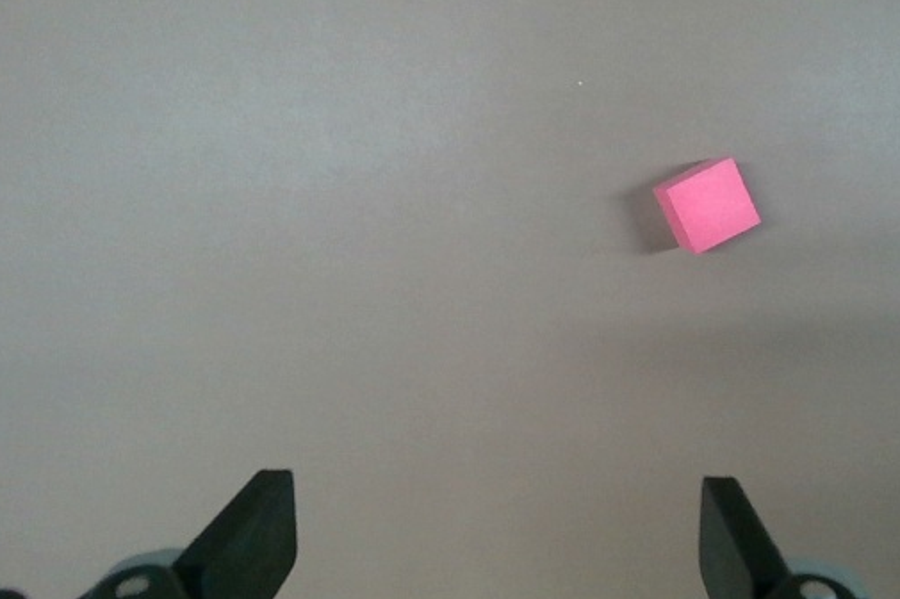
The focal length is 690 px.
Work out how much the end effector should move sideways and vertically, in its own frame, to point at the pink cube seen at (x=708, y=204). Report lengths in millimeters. right by 144 mm; up by 68 mm
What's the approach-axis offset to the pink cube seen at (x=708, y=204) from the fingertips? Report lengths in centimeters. approximately 40.1 cm
